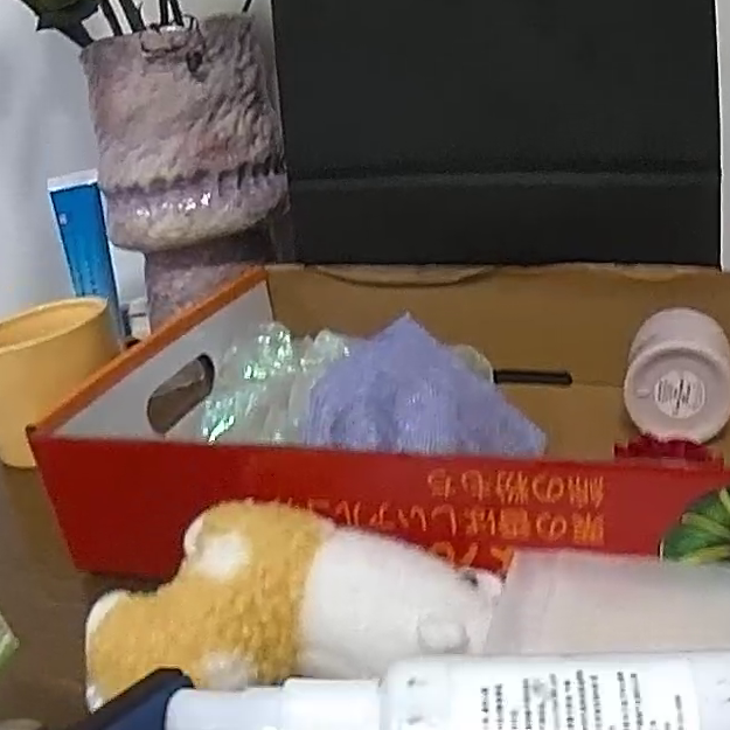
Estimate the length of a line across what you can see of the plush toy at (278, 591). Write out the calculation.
Actual span ≈ 12.6 cm
Opposite edges: (90, 612), (473, 571)
Span in the image = √((473 - 90)² + (612 - 571)²) = 385 px
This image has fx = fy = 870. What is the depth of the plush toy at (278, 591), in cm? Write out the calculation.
Distance = focal length · actual span / span in the image = 870 · 12.6 / 385 = 28.5 cm
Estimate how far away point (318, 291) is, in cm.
52.3
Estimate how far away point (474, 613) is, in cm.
26.1
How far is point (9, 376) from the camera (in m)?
0.454
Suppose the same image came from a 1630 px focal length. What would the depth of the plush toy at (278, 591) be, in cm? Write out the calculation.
Distance = focal length · actual span / span in the image = 1630 · 12.6 / 385 = 53.3 cm
